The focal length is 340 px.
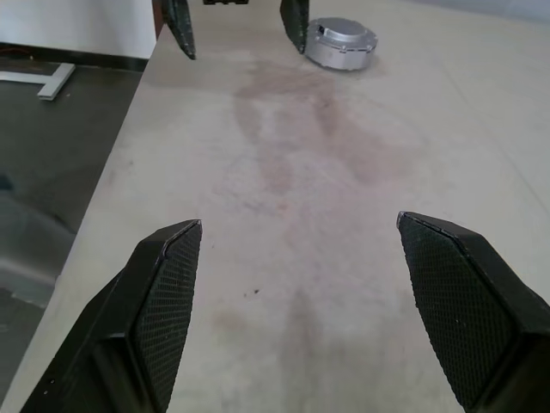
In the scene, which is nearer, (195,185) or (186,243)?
(186,243)

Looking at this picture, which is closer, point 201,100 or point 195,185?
point 195,185

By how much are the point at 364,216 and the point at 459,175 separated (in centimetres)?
11.7

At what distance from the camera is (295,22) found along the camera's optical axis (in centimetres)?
23.4

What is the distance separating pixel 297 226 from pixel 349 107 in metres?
0.181

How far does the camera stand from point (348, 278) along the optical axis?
22.7 centimetres

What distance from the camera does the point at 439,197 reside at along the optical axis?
286mm

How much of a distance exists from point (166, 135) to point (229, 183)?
0.082m

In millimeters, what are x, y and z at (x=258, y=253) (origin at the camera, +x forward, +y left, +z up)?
(234, 8, -33)

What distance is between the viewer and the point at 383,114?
364mm

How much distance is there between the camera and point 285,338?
19.8 cm

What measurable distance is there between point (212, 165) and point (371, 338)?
17.8 cm

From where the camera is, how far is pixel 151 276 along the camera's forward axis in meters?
0.067

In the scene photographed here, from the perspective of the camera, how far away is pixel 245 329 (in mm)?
199

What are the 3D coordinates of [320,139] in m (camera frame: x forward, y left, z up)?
(0.324, -0.048, 0.063)

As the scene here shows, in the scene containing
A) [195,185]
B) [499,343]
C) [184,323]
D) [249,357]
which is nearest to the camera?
[499,343]

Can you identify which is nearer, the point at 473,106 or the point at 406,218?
the point at 406,218

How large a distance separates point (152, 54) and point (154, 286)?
1.325 feet

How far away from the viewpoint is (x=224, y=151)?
0.300 m

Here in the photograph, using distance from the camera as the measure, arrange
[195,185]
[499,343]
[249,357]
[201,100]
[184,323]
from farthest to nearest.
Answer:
[201,100]
[195,185]
[249,357]
[184,323]
[499,343]

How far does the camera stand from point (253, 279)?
221 mm

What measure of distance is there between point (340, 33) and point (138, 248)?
0.415 m

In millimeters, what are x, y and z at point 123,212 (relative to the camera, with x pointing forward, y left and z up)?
(244, 106, -4)
